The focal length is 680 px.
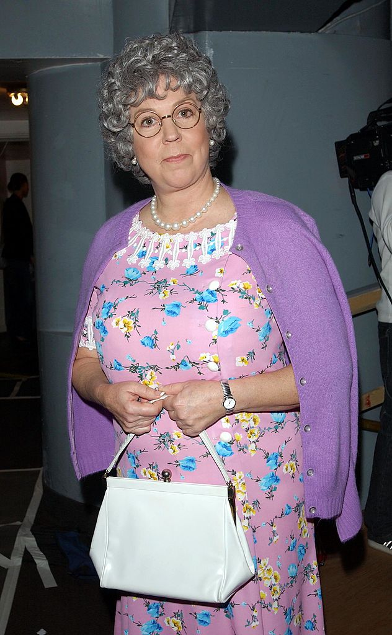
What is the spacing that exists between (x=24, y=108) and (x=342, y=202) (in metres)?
5.44

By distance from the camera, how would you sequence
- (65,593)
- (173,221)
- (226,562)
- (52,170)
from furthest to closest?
(52,170)
(65,593)
(173,221)
(226,562)

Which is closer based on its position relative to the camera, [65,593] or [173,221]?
[173,221]

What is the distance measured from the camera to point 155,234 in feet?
5.46

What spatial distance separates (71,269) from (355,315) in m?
1.43

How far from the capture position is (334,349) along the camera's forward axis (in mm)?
1485

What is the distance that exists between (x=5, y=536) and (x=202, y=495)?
90.4 inches

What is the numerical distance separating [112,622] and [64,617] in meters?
0.20

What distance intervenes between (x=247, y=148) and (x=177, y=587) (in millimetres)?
1936

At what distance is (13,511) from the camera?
3.66 m

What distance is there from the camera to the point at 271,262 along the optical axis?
1503mm

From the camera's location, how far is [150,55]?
1.56 meters

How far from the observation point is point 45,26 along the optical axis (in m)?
3.12

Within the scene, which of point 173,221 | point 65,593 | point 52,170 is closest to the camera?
point 173,221

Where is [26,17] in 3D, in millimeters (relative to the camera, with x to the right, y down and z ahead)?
(-775, -1376, 3105)

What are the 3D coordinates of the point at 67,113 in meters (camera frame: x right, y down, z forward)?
(-0.63, -1.01, 3.35)

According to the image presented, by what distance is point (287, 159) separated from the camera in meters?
2.95

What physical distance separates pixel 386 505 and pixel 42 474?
6.84 feet

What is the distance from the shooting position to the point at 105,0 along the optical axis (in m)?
3.10

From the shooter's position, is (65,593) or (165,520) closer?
(165,520)

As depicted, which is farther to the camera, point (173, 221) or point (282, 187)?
point (282, 187)

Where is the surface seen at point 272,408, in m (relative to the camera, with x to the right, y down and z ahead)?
(0.17, 0.21, 1.53)

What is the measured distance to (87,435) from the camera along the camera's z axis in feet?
6.21
